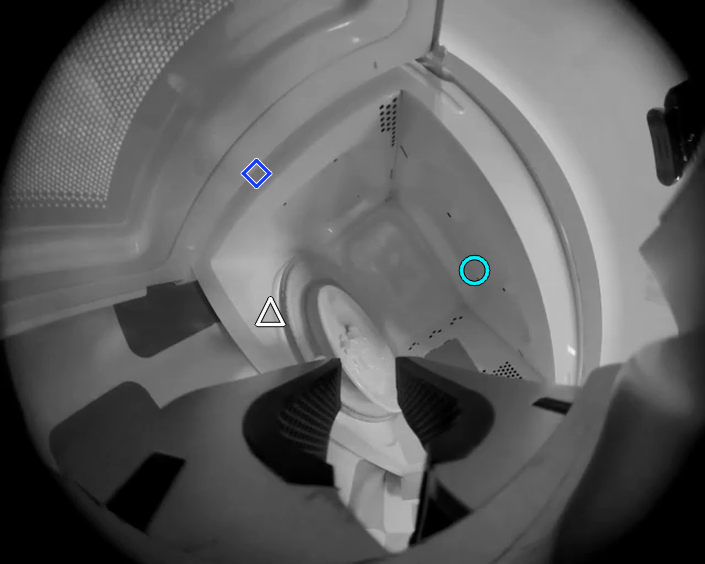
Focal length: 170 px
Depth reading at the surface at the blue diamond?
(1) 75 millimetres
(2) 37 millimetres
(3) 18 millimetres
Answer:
1
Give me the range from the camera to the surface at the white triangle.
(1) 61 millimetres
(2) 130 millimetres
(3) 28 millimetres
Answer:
2
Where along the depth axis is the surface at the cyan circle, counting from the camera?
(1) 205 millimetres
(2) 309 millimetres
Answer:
1
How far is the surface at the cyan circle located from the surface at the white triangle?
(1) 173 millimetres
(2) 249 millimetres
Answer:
2
